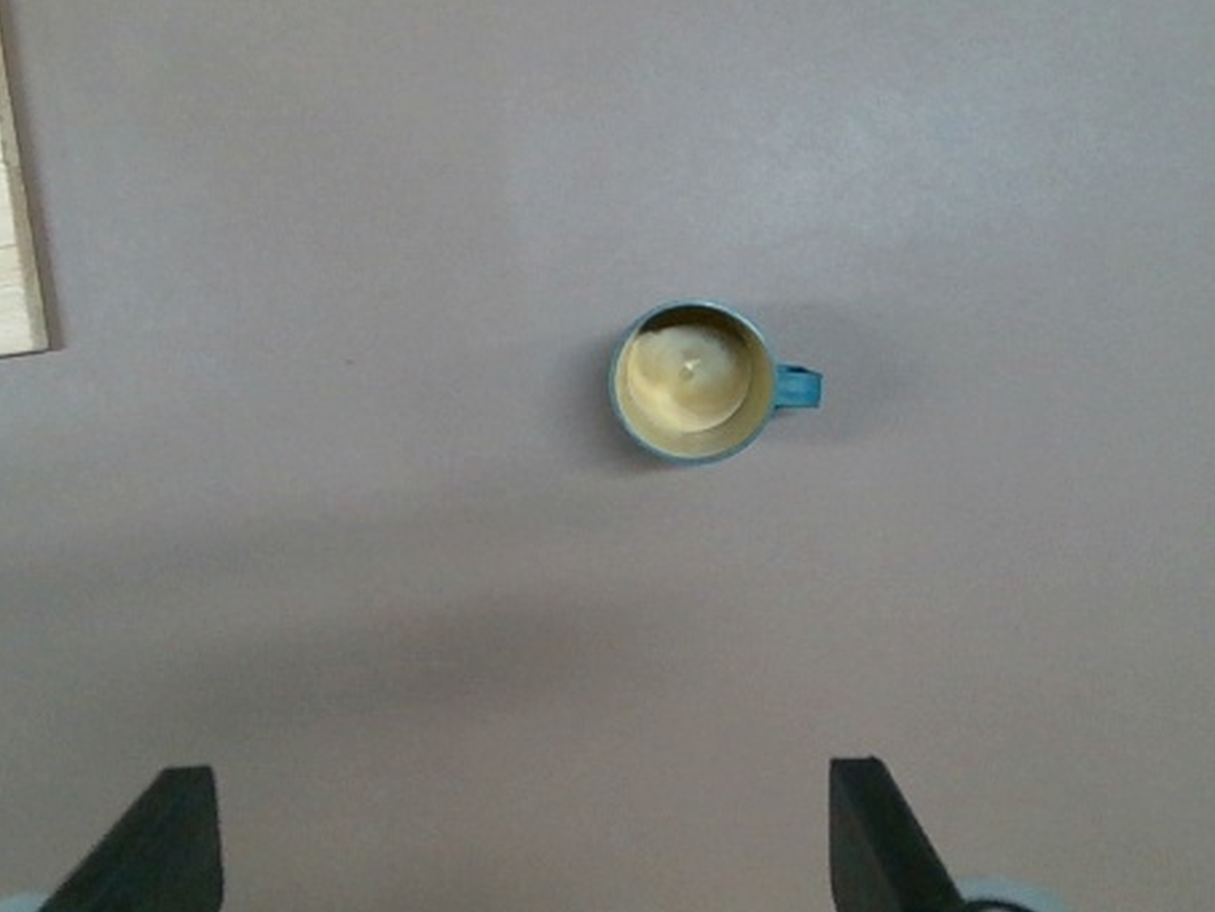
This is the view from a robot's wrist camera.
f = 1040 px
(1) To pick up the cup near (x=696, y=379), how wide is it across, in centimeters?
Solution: 9.3 cm
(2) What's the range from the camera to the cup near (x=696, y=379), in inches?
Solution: 23.9 in
